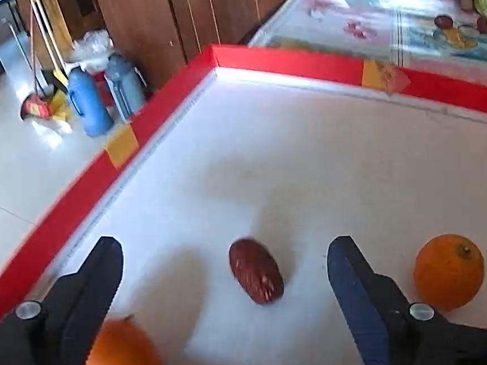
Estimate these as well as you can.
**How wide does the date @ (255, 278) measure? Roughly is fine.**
about 2 cm

